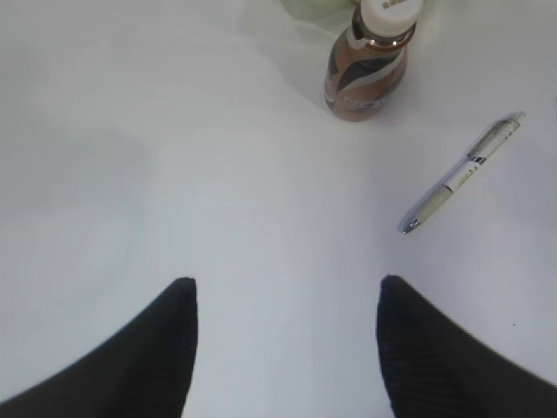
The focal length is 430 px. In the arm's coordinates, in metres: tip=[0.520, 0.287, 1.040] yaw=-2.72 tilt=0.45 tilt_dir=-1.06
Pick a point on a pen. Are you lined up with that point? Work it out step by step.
Pen: at (498, 134)
Where the gripper would land: (295, 255)
Error right in the picture ≈ 0.175 m
Error up in the picture ≈ 0.107 m
Picture right, in the arm's axes = (cos(yaw), sin(yaw)) = (cos(-2.72), sin(-2.72)) = (-0.912, -0.409)
Picture up, in the arm's axes = (-sin(yaw), cos(yaw)) = (0.409, -0.912)
Move = error right × picture right + error up × picture up = 0.175 × (-0.912, -0.409) + 0.107 × (0.409, -0.912) = (-0.116, -0.169) m
New position = tip + move = (0.520, 0.287) + (-0.116, -0.169) = (0.404, 0.118) m
Distance to move = √((-0.116)² + (-0.169)²) = 0.205 m
Lined up (within 0.02 m)? 0.205 ≥ 0.02, so no
